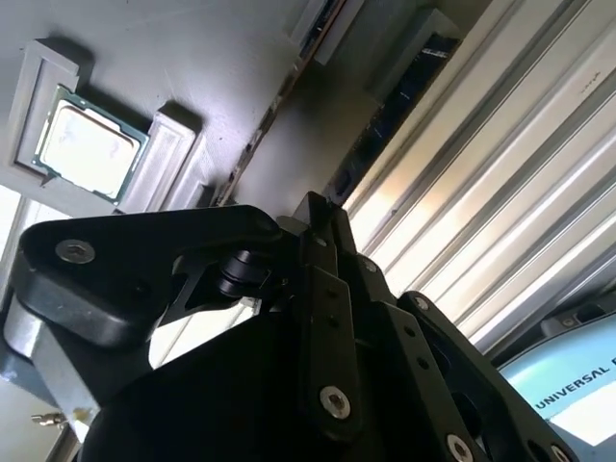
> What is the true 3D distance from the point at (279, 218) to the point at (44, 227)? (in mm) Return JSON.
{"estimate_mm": 71}
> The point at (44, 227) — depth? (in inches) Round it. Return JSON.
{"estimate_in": 3}
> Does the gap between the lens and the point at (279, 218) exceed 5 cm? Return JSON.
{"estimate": true}
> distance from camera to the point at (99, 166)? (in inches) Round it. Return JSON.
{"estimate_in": 6}
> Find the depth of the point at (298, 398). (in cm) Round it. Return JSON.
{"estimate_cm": 6}
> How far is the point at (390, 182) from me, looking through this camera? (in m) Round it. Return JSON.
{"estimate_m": 0.19}
